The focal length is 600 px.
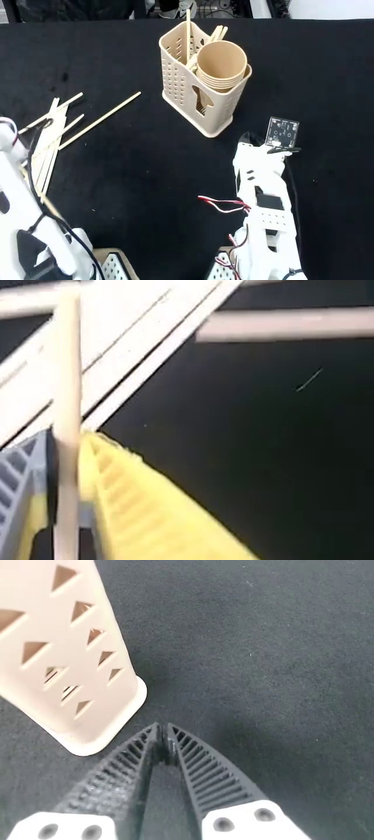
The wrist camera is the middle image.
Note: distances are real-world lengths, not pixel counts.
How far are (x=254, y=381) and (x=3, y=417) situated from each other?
0.107 meters

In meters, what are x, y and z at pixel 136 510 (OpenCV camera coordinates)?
(-0.009, 0.016, 0.110)

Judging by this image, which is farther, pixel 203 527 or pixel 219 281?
pixel 219 281

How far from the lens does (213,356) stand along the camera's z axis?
0.257 m

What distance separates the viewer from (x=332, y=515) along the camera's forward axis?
0.276 m

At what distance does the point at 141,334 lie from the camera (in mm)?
247

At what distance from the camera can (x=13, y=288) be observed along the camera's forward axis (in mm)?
238

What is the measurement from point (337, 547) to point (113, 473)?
18.0cm

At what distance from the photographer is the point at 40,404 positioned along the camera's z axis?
0.800 feet

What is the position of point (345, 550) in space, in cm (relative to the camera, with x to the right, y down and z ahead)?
(6.6, 5.4, 27.9)

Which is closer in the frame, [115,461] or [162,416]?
[115,461]

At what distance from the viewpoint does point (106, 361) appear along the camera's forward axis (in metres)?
0.246

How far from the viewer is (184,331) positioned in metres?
0.251

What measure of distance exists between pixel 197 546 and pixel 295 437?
173 mm

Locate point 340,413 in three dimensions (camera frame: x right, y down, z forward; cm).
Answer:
(6.4, -0.3, 27.1)

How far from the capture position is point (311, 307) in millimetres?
262

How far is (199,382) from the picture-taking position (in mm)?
258

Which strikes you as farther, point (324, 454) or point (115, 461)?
point (324, 454)

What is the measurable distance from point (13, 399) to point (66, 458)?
118 mm

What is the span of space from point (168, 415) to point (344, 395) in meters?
0.075

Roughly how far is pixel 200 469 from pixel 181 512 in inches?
6.01
